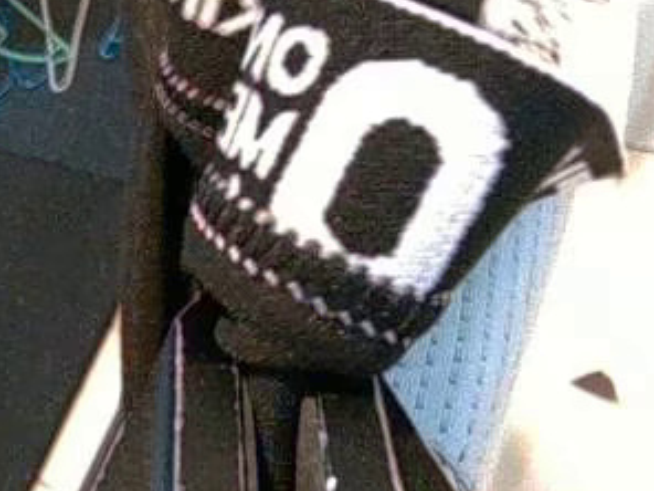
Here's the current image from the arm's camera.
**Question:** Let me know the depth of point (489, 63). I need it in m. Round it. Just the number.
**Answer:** 0.07

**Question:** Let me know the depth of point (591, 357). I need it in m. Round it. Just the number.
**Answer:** 0.84

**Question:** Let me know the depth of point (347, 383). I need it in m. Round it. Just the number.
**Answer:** 0.08

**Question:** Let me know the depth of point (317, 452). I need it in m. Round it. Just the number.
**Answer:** 0.08

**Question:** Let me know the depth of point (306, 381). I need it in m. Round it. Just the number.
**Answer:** 0.08

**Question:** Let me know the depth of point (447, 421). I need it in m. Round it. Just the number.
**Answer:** 0.11

